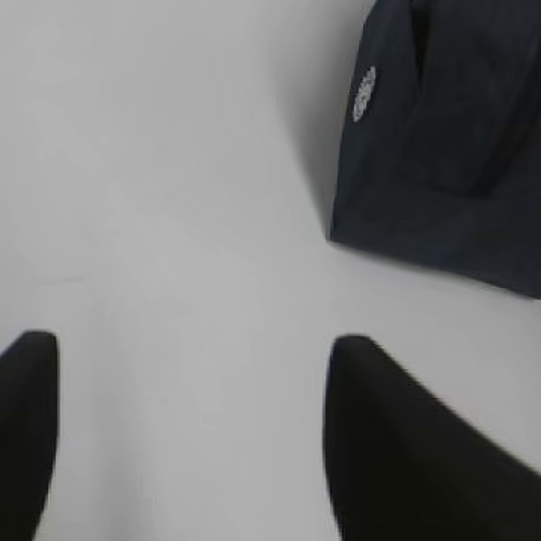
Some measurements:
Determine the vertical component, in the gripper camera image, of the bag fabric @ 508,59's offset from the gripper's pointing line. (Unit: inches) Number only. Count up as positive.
0.4
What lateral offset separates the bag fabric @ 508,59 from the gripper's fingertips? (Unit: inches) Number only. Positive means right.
5.0
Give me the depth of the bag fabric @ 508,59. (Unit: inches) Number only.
11.7
